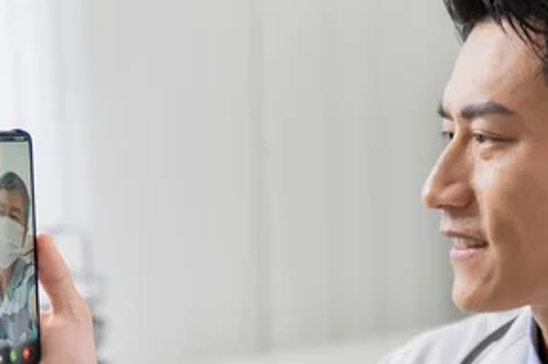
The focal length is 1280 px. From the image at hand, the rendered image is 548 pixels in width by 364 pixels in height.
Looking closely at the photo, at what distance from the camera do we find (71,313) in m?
1.21

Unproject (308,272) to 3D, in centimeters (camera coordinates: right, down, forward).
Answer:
(6, 17, 240)

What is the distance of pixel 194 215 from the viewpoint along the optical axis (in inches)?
89.8

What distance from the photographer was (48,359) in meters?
1.18

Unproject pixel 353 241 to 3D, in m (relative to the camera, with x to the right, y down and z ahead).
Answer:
(0.15, 0.11, 2.44)

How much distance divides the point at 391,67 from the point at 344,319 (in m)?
0.49

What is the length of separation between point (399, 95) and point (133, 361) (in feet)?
2.34

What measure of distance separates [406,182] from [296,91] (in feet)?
0.98

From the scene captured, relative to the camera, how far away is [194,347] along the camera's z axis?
91.0 inches

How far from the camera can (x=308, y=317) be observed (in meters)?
2.41

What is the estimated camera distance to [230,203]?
91.1 inches

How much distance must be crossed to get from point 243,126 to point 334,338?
18.0 inches

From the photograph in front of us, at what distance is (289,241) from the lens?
2373mm

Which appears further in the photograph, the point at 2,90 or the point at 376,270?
the point at 376,270

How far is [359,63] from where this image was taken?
7.91 feet

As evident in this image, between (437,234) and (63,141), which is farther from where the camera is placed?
(437,234)

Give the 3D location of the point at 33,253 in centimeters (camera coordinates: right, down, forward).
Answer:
(-21, 6, 115)

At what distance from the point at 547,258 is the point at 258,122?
1.26 m

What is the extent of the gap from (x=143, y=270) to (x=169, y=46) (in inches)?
15.3

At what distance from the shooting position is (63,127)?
2.15m
